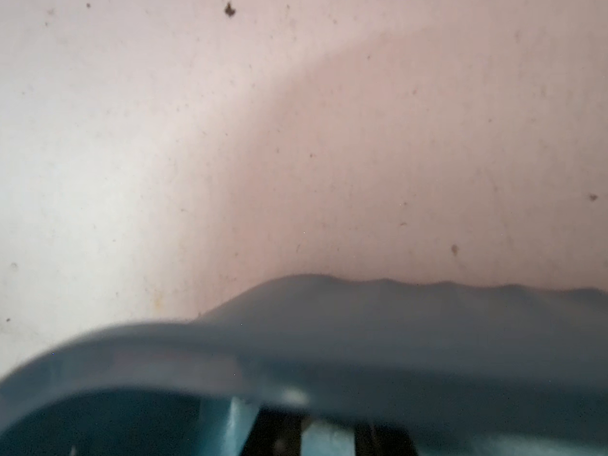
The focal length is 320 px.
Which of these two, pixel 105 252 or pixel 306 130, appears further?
pixel 105 252

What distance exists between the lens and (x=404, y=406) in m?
0.073

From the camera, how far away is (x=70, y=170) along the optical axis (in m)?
0.123

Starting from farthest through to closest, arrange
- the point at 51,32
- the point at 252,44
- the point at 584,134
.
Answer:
the point at 51,32 → the point at 252,44 → the point at 584,134

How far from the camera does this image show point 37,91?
0.123 meters

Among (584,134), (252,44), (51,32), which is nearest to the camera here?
(584,134)

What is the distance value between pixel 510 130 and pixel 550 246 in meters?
0.031

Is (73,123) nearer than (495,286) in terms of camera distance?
No

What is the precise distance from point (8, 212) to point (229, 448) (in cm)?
11.6

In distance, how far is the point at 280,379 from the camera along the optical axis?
75 millimetres

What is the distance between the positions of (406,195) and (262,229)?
4.6 centimetres

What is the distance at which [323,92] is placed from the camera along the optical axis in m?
0.093

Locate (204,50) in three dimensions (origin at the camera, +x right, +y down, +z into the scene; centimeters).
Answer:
(-3.1, -5.2, 10.2)

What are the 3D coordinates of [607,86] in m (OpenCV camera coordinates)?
(0.076, -0.033, 0.072)

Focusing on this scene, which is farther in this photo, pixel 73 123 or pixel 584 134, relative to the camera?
pixel 73 123

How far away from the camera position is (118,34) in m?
0.110

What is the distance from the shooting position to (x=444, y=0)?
0.080 m

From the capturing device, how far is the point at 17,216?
134mm

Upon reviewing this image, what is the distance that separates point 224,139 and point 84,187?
57 mm

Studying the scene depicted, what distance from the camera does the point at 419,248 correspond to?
0.301ft

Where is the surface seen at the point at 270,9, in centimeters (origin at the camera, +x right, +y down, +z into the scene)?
(-1.0, -6.1, 9.4)

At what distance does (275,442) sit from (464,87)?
0.095 meters

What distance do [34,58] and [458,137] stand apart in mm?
146
